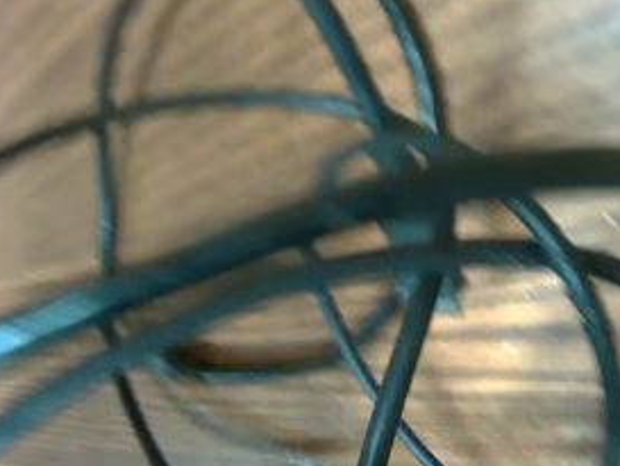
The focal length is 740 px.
The camera is separated from the point at (x=78, y=62) by 9.7 inches.
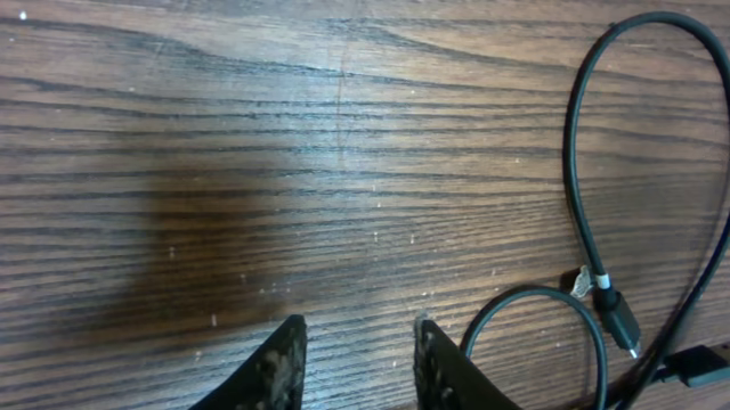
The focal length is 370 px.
The camera is separated from the point at (x=103, y=44) by 3.6 inches.
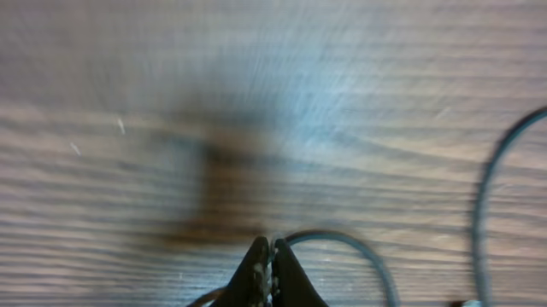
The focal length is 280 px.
The camera is separated from the point at (x=444, y=267) by 4.9 inches.
